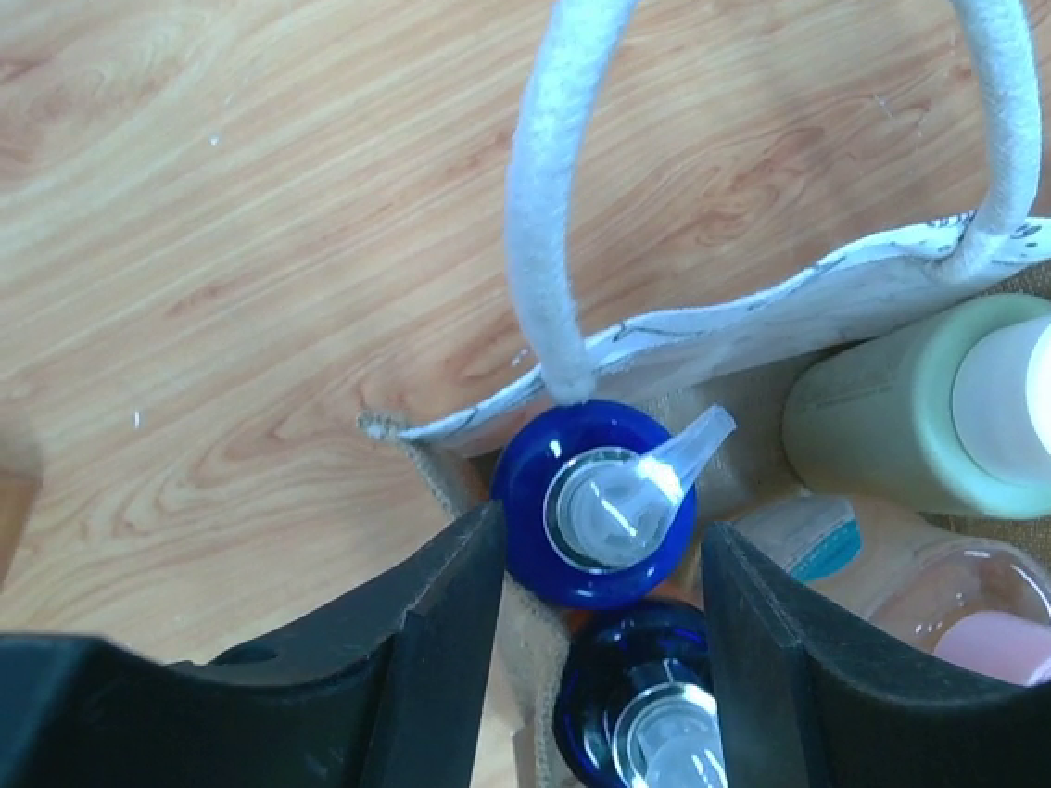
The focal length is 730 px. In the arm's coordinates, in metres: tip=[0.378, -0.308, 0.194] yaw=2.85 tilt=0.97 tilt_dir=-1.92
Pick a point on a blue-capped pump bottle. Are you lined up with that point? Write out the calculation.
Blue-capped pump bottle: pixel (594, 503)
Going straight down, the gripper lands at: (600, 528)
Offset right in the picture ≈ -0.001 m
Offset up in the picture ≈ 0.005 m
Picture right, in the arm's axes = (cos(yaw), sin(yaw)) = (cos(2.85), sin(2.85)) = (-0.958, 0.287)
Picture up, in the arm's axes = (-sin(yaw), cos(yaw)) = (-0.287, -0.958)
Move = offset right × picture right + offset up × picture up = -0.001 × (-0.958, 0.287) + 0.005 × (-0.287, -0.958) = (0.000, -0.005) m
Goal = tip + move = (0.378, -0.308) + (0.000, -0.005) = (0.378, -0.313) m
Distance to move = √(0.000² + (-0.005)²) = 0.005 m
Lined up (within 0.02 m)? 0.005 < 0.02, so yes
